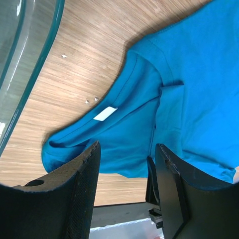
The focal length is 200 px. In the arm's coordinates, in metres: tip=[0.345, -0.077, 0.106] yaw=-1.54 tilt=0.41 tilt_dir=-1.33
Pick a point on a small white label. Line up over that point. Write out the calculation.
Small white label: at (105, 113)
Spot straight below the gripper: (94, 80)
Gap right in the picture ≈ 0.006 m
Gap up in the picture ≈ -0.045 m
Picture right, in the arm's axes = (cos(yaw), sin(yaw)) = (cos(-1.54), sin(-1.54)) = (0.031, -1.000)
Picture up, in the arm's axes = (-sin(yaw), cos(yaw)) = (1.000, 0.031)
Move = gap right × picture right + gap up × picture up = 0.006 × (0.031, -1.000) + (-0.045) × (1.000, 0.031) = (-0.045, -0.007) m
New position = tip + move = (0.345, -0.077) + (-0.045, -0.007) = (0.300, -0.084) m
Length of the move = √((-0.045)² + (-0.007)²) = 0.046 m
Lined up before the move (within 0.02 m)? 0.046 ≥ 0.02, so no
